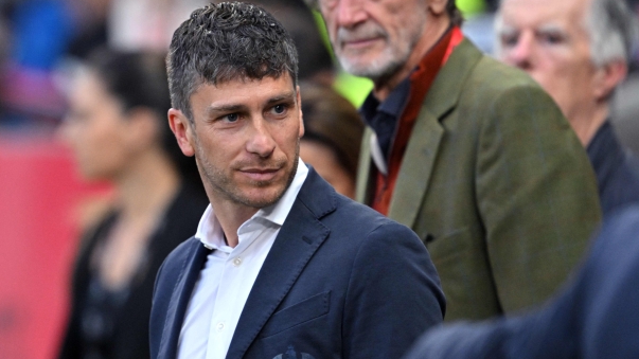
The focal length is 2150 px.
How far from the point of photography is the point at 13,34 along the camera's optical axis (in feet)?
66.3

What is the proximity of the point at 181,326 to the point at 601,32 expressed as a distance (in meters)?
4.15

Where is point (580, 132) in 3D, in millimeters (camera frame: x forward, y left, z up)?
(8620, -1044, 187)

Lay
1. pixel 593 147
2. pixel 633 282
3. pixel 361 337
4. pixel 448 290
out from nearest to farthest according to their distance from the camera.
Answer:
pixel 633 282 → pixel 361 337 → pixel 448 290 → pixel 593 147

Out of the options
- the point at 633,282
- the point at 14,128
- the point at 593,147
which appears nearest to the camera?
the point at 633,282

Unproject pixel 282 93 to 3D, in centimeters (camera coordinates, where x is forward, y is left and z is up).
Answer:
(479, 8, 19)

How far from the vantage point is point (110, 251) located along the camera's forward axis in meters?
10.8

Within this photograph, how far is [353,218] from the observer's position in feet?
15.7

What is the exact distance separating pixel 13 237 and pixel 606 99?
483cm

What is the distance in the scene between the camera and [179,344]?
16.4ft

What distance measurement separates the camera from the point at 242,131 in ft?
15.7

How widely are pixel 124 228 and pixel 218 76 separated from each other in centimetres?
627

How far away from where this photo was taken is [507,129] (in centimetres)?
607

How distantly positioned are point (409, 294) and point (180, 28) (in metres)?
0.92

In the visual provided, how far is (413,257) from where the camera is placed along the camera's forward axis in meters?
4.61

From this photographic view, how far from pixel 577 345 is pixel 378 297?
230 centimetres

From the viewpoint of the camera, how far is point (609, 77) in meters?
8.87

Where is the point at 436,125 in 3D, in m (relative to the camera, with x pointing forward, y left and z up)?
(6.37, -0.34, 0.16)

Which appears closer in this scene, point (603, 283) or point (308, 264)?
point (603, 283)

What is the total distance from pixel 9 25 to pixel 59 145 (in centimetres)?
706

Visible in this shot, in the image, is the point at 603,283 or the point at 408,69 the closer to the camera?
the point at 603,283

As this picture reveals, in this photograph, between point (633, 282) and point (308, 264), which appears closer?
point (633, 282)

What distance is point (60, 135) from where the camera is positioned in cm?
1446
